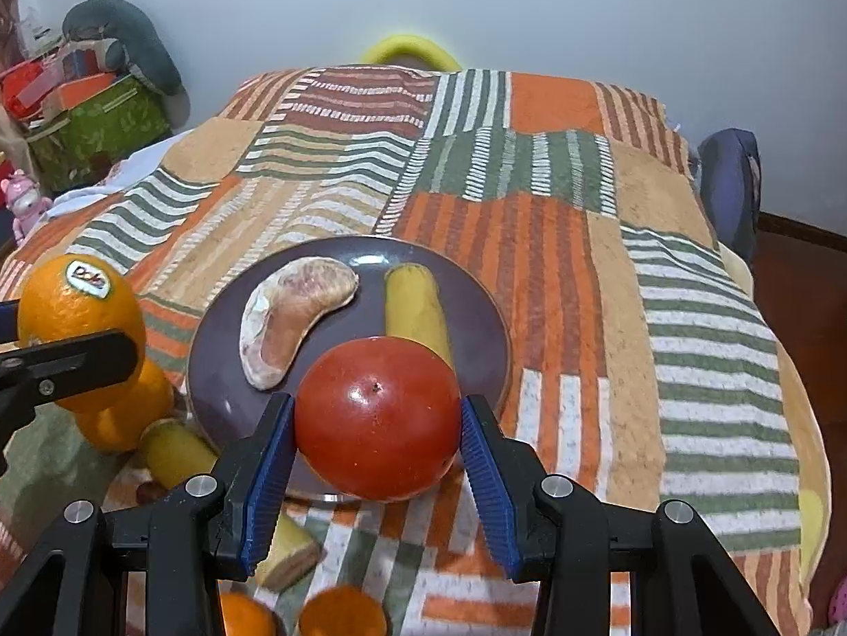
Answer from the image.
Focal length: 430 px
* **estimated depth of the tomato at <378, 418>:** 10 centimeters
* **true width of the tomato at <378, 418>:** 4 centimeters
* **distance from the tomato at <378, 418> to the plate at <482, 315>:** 17 centimeters
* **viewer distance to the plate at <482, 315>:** 26 centimeters
